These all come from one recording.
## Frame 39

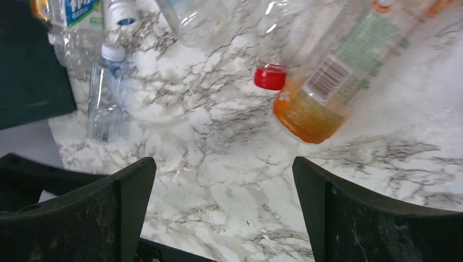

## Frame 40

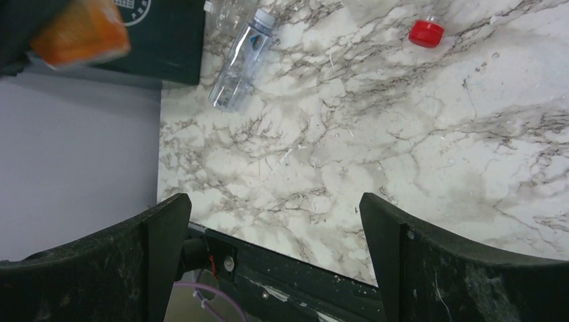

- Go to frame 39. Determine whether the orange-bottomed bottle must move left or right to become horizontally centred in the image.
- left
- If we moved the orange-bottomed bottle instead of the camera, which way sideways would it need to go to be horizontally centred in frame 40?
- right
